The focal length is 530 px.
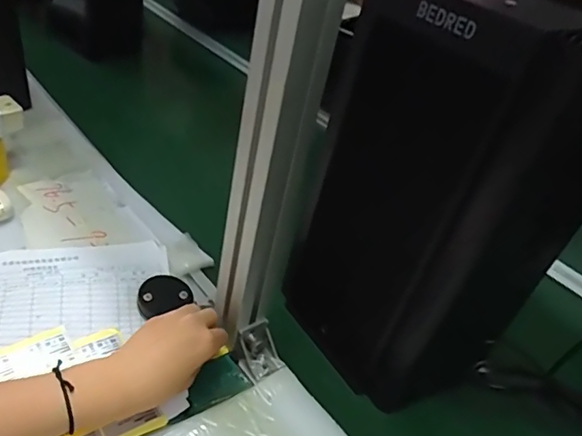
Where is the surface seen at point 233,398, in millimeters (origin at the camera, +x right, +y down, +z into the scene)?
(-56, 172, 483)

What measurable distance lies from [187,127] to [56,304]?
1.054m

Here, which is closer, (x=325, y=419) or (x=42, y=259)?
(x=325, y=419)

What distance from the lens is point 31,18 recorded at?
3.516 feet

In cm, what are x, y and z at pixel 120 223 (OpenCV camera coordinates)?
(-21.7, 0.7, 63.8)

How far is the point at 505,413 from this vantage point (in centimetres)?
63.1

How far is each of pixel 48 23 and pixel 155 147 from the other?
0.490 m

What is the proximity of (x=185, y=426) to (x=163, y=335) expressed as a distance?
8.8cm

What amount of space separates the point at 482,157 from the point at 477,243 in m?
0.065

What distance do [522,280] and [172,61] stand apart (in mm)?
1071

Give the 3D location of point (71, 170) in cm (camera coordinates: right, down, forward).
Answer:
(-31.3, -6.8, 71.1)

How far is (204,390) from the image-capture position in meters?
0.487

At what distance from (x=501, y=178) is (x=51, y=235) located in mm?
475

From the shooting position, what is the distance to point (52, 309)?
513 mm

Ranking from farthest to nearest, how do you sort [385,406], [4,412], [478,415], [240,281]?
[478,415]
[385,406]
[240,281]
[4,412]

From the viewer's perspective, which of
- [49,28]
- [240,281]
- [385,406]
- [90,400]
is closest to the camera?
[90,400]

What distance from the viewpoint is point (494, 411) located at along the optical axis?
2.070 ft

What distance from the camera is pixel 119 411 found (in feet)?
1.301

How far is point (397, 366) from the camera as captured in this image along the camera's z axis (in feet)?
1.638

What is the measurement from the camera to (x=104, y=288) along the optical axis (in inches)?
21.64

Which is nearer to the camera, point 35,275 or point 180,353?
point 180,353

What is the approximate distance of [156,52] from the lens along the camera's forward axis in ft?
4.193

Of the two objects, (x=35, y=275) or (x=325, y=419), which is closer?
(x=325, y=419)
